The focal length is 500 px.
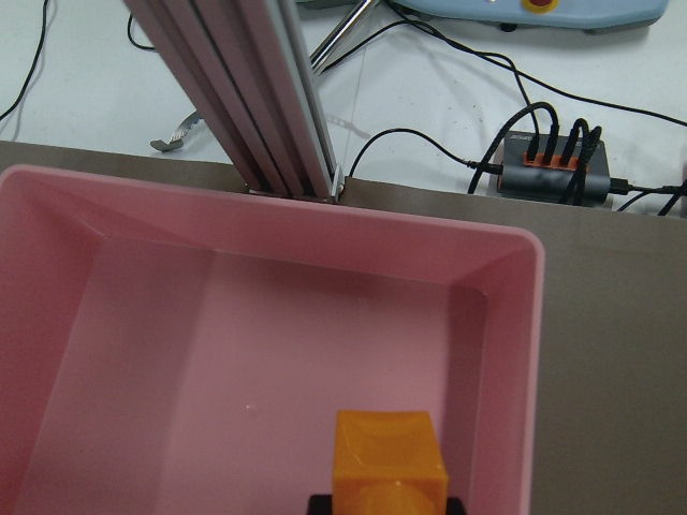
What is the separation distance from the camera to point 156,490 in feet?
1.092

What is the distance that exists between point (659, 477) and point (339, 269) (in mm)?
245

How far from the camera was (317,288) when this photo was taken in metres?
0.364

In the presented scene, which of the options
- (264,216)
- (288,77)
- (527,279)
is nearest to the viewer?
(288,77)

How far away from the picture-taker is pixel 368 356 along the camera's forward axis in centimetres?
34.6

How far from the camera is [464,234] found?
27.1 centimetres

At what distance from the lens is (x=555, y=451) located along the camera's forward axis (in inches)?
12.50

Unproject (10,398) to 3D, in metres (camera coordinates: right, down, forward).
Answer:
(-0.220, 0.094, 0.325)

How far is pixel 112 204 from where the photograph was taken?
0.330 metres

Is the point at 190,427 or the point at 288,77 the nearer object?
the point at 288,77

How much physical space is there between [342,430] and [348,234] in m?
0.156

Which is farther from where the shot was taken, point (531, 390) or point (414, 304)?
point (414, 304)

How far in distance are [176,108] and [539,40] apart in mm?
404

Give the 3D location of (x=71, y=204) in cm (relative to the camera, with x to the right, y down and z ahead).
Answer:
(-18.8, -3.6, 34.2)

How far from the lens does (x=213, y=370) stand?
0.353m

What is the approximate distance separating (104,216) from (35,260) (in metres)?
0.052

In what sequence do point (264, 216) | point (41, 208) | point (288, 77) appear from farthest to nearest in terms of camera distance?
point (41, 208) > point (264, 216) > point (288, 77)

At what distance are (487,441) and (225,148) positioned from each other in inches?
9.44

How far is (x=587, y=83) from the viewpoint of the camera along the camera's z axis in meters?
0.512

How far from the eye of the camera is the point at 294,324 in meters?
0.358

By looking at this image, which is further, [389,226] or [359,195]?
[359,195]

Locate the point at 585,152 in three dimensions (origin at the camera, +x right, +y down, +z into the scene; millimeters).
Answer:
(186, -80, 383)

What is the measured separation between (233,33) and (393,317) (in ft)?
0.708
